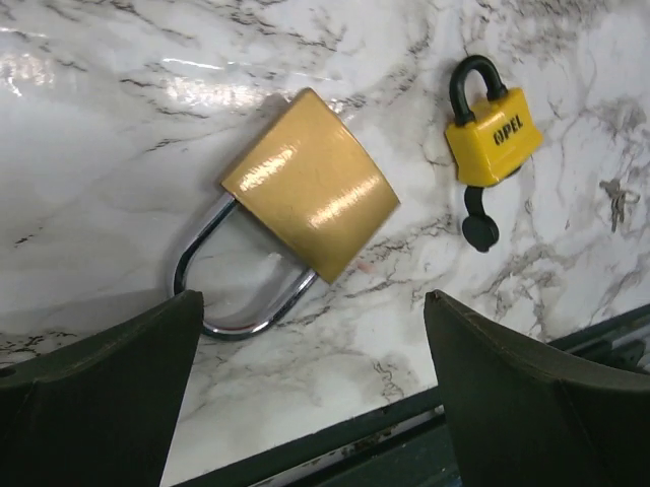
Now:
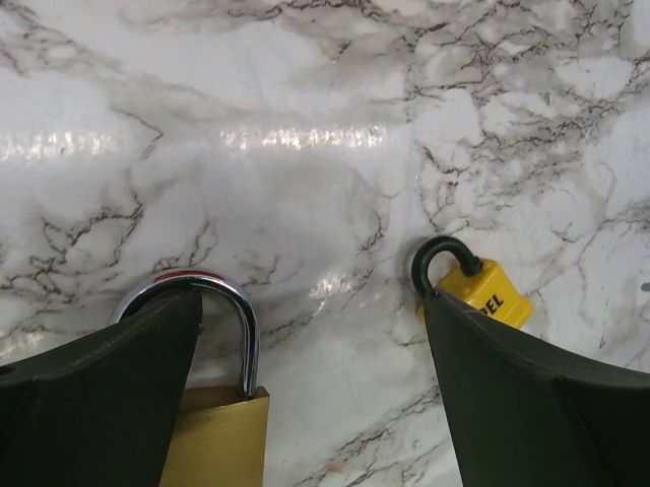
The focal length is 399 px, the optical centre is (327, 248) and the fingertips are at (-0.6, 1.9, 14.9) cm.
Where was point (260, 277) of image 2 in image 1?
[328, 41]
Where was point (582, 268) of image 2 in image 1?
[563, 147]
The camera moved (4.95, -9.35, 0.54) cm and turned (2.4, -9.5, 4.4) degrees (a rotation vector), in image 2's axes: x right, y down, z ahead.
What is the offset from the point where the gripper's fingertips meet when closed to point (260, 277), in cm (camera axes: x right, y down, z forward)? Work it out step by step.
Same point in image 1: (328, 41)
Lens distortion: small
Without the rotation = (328, 41) rotated by (-2.4, 9.5, -4.4) degrees = (379, 58)
Shift in y = 58 - 277 = -219 px
Pixels from centre = 58 - 248 = -190 px
Depth = (focal length * move down - pixels from centre * move ahead) / shift = (399 * (-9.35) - (-190) * 0.54) / (-219) = (-3730.65 - (-102.6)) / (-219) = -3628.05 / (-219) = 16.6 cm
Right of the camera = (x - centre x) * depth / focal length = (260 - 327) * 16.6 / 399 = -2.8 cm
Down from the camera = (y - centre y) * depth / focal length = (277 - 248) * 16.6 / 399 = 1.2 cm
From the fingertips = (right, down, depth) - fingertips = (-2.8, 1.2, 16.6) - (-0.6, 1.9, 14.9) = (-2.2, -0.7, 1.7) cm
Between the fingers? no
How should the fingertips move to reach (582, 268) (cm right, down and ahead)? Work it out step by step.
Same point in image 1: (563, 147)
Lens distortion: small
Without the rotation = (563, 147) rotated by (-2.4, 9.5, -4.4) degrees = (650, 131)
Shift in y = 131 - 268 = -137 px
Pixels from centre = 131 - 248 = -117 px
Depth = (focal length * move down - pixels from centre * move ahead) / shift = (399 * (-9.35) - (-117) * 0.54) / (-137) = (-3730.65 - (-63.18)) / (-137) = -3667.47 / (-137) = 26.8 cm
Right of the camera ~ 17.3 cm
Down from the camera ~ 1.4 cm
From the fingertips = (right, down, depth) - fingertips = (17.3, 1.4, 26.8) - (-0.6, 1.9, 14.9) = (17.9, -0.5, 11.9) cm
Between the fingers? no
